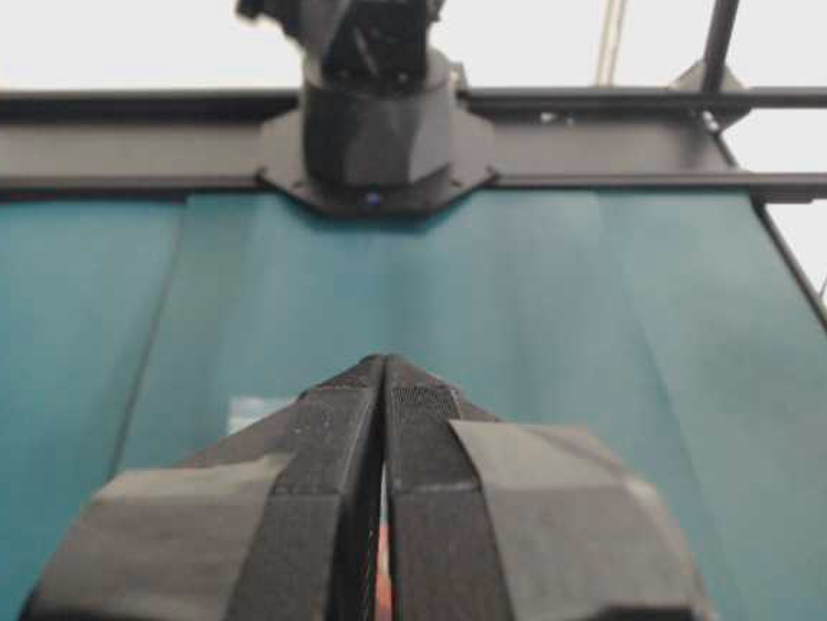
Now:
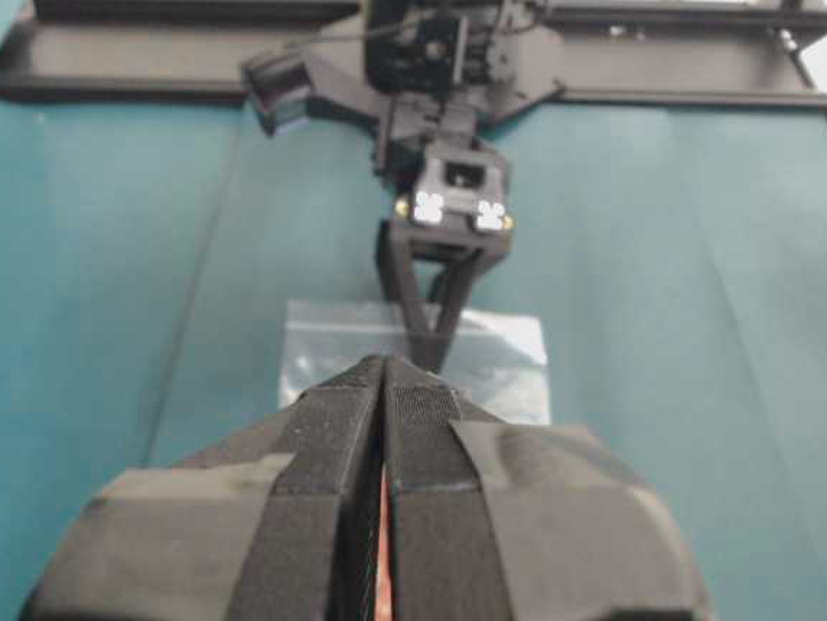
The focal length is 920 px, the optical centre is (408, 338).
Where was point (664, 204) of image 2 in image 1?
[596, 284]
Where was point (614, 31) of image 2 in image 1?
[545, 117]
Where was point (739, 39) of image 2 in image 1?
[664, 123]
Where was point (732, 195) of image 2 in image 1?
[661, 273]
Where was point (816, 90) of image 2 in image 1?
[738, 168]
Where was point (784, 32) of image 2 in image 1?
[705, 114]
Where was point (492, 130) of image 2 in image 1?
[430, 218]
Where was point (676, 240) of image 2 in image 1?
[608, 319]
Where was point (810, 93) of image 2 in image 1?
[733, 171]
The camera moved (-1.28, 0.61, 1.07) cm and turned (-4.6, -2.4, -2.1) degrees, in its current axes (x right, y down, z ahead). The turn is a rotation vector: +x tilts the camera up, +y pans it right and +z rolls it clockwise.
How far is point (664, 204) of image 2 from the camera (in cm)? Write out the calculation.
Same point in image 1: (596, 284)
Lens distortion: small
Without the rotation = (596, 284) rotated by (4.6, 2.4, 2.1) degrees = (641, 216)
Disparity in x = 641 − 664 = -23 px
Pixels from centre = 641 − 408 = 233 px
Depth = (focal length × move right − pixels from centre × move ahead) ÷ disparity = (920 × (-1.28) − 233 × 1.07) ÷ (-23) = (-1177.6 − 249.31) ÷ (-23) = -1426.91 ÷ (-23) = 62.0 cm
